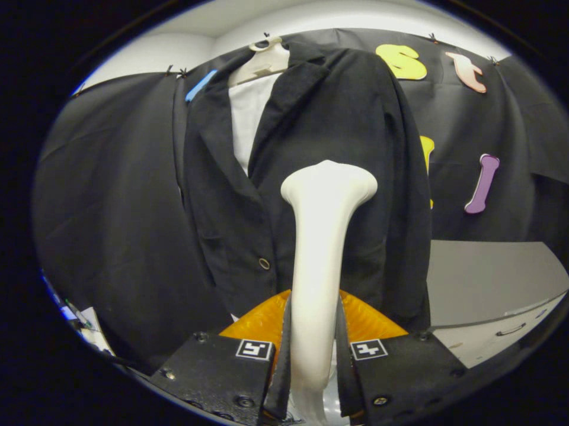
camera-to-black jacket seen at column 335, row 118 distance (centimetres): 20.8
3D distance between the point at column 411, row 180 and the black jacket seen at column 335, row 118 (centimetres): 13.9
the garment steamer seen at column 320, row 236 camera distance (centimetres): 13.1
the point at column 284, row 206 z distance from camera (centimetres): 25.9
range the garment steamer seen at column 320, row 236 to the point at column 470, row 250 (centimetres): 42.2
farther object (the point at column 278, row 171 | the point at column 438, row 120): point at column 438, row 120
